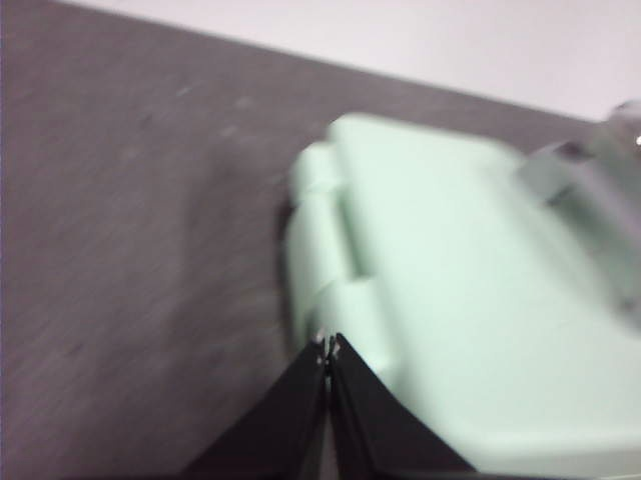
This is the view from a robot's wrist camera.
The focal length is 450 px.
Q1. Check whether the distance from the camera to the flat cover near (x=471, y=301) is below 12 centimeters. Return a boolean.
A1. False

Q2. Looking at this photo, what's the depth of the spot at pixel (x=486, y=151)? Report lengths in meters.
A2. 0.362 meters

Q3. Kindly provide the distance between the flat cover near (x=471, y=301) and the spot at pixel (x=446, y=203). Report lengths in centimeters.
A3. 8.3 centimeters

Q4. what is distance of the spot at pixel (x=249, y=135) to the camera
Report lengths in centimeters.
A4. 45.5 centimeters

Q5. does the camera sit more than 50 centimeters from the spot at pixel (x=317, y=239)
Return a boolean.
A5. False

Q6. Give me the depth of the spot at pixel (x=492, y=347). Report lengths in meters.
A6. 0.199 meters

